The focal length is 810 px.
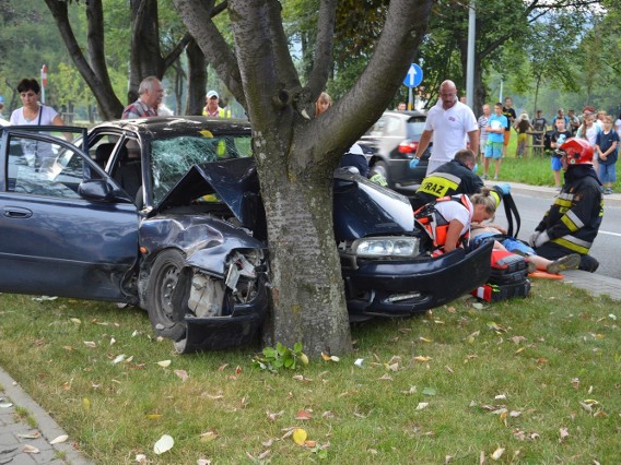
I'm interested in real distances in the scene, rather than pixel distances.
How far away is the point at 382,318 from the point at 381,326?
170 mm

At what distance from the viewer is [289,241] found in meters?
5.29

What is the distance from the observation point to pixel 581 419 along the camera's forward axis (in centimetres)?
435

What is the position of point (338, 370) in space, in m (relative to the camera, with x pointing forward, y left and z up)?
(5.20, -0.18, -0.88)

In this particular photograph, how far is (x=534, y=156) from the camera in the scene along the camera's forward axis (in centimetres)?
2782

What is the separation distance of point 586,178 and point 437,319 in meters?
2.94

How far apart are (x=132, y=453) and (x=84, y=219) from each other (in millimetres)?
2654

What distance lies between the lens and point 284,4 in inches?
1263

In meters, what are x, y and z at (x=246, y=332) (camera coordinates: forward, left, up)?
(5.33, 0.42, -0.65)

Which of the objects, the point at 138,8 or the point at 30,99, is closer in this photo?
the point at 30,99

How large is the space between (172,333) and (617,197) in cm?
1294

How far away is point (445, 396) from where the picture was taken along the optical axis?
4.77 m

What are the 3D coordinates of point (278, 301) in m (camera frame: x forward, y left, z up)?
(5.38, 0.21, -0.46)

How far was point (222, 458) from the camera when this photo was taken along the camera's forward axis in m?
3.97

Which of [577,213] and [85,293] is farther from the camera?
[577,213]

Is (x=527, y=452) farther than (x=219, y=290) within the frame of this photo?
No

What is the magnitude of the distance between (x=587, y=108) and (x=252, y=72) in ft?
49.5

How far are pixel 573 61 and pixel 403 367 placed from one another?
28.7 m

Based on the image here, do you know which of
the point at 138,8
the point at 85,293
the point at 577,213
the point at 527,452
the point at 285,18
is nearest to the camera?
the point at 527,452

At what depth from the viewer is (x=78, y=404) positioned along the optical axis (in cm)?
470

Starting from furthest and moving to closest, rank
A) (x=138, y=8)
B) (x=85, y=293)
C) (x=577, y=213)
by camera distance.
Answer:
(x=138, y=8)
(x=577, y=213)
(x=85, y=293)

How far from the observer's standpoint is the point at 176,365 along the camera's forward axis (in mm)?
5392

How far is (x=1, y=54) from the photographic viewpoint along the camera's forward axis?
38.6 metres
